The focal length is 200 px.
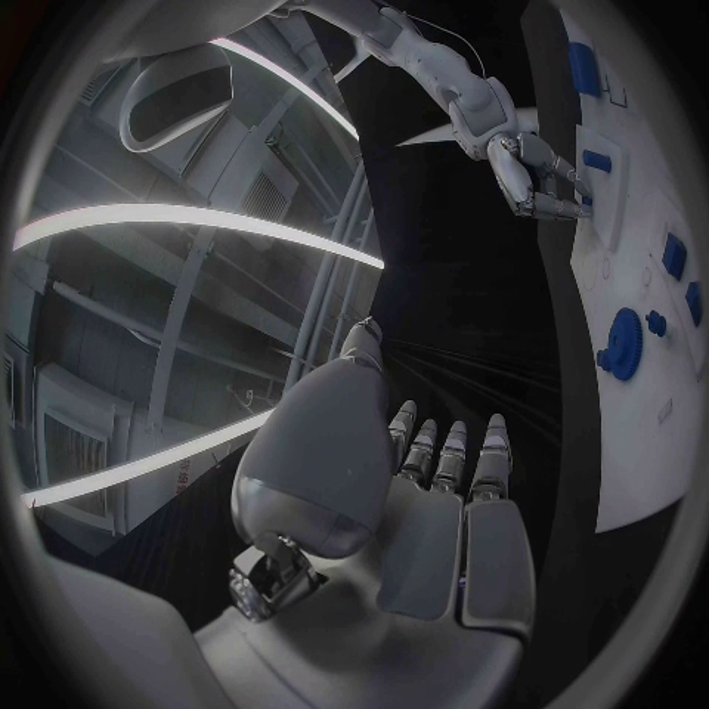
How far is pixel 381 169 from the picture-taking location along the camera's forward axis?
115.8cm

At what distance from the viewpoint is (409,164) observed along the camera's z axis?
1031mm

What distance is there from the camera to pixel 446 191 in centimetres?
102.7
